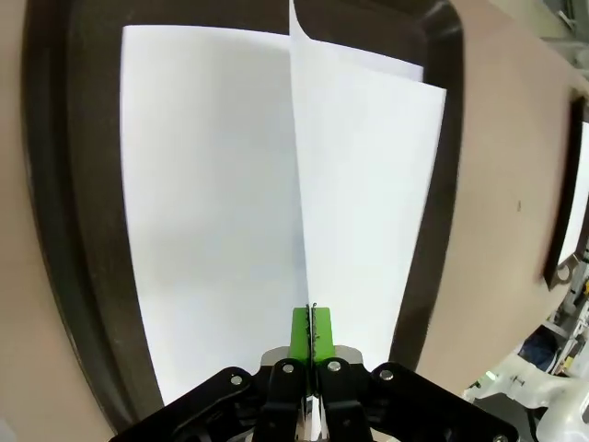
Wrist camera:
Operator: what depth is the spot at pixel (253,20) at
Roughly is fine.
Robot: about 6 inches
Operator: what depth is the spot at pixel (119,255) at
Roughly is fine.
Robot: about 7 inches
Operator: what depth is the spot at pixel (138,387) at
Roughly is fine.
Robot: about 8 inches
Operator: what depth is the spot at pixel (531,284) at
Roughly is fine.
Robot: about 20 inches
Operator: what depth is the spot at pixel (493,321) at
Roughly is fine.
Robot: about 18 inches
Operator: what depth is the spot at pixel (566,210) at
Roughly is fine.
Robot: about 18 inches
